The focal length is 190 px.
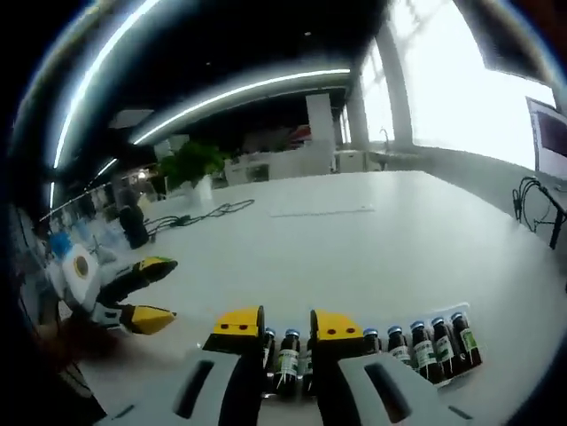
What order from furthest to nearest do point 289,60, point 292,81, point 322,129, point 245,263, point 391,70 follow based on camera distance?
point 322,129 → point 292,81 → point 289,60 → point 391,70 → point 245,263

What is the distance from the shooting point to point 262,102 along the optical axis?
159.41 inches

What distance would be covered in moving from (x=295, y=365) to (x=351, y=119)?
541.5 centimetres

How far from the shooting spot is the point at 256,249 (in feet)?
1.180

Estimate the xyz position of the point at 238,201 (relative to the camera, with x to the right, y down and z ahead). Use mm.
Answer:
(-227, -69, 760)

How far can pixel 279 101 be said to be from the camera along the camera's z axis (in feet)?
13.718

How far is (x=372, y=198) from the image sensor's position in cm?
55.3

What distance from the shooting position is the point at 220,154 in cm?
80.7

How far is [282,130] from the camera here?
4.446 meters

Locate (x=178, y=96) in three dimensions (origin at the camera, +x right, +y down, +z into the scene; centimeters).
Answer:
(-247.0, -262.8, 283.4)

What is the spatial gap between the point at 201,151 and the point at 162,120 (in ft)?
14.909

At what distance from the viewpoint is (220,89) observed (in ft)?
10.368

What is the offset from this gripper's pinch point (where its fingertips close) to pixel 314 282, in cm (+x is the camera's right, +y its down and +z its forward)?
(1.8, 3.4, 12.1)

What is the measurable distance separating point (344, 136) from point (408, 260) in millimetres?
5149

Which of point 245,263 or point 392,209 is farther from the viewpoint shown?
point 392,209

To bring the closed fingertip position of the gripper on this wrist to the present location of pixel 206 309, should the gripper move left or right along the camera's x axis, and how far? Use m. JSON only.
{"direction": "left", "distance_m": 0.130}

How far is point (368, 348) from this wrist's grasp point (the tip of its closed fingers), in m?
0.072

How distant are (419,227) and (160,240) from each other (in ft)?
2.281

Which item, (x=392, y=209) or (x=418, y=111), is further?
(x=418, y=111)

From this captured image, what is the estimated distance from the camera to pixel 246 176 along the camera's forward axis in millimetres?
3845

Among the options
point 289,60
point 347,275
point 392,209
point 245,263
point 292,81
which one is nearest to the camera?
point 347,275

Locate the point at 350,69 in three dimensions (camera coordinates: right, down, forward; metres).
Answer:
(1.273, -3.310, 3.062)

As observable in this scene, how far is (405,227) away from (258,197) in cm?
58.4

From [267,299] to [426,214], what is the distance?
0.417m

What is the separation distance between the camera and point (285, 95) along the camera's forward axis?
3.969 meters

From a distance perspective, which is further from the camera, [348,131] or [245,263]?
[348,131]

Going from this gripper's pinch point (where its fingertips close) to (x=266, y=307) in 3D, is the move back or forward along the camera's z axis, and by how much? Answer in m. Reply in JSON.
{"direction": "forward", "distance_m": 0.089}
